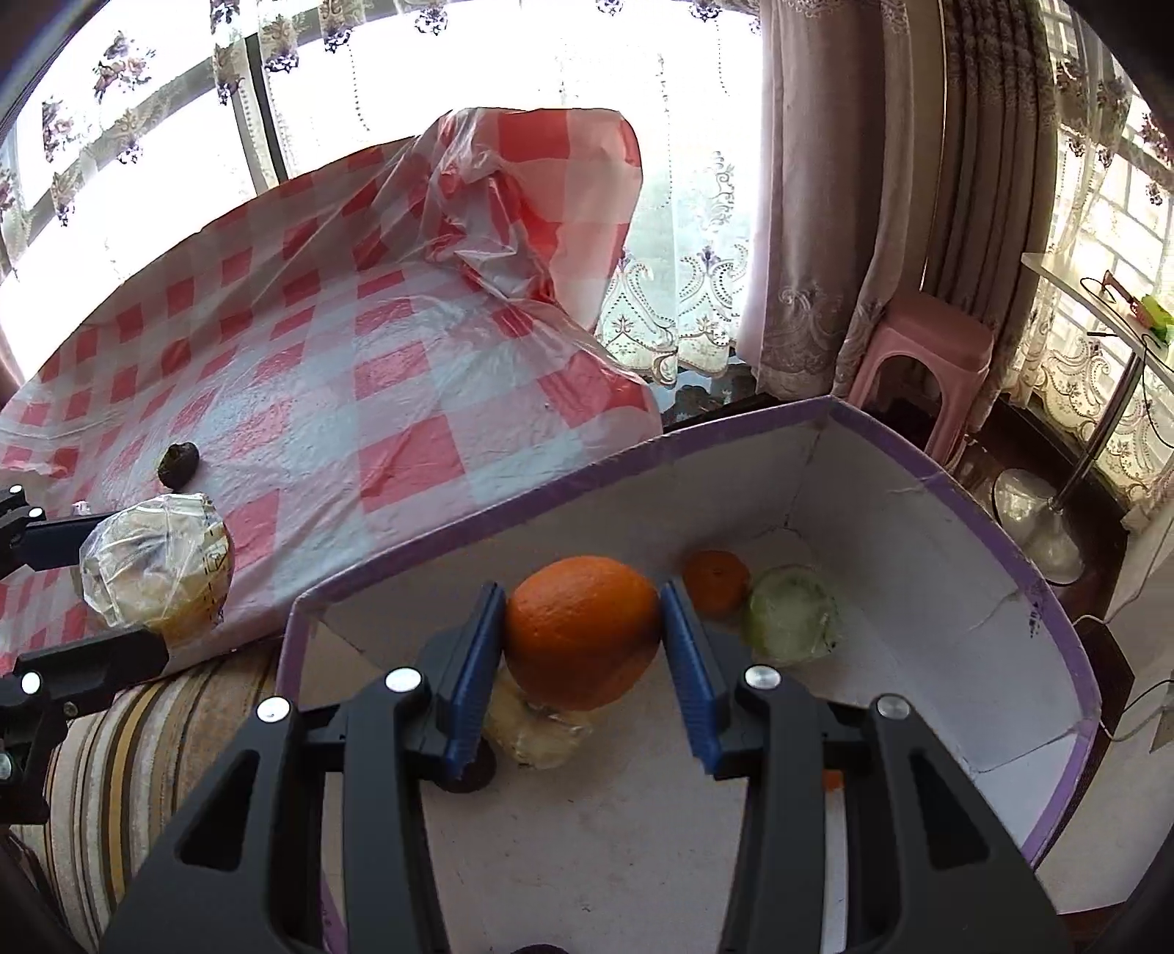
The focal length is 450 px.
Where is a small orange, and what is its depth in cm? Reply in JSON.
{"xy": [715, 577], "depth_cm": 25.2}
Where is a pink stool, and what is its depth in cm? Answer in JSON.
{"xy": [919, 326], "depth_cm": 73.0}
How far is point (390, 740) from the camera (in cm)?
6.0
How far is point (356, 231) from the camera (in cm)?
48.6
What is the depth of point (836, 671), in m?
0.227
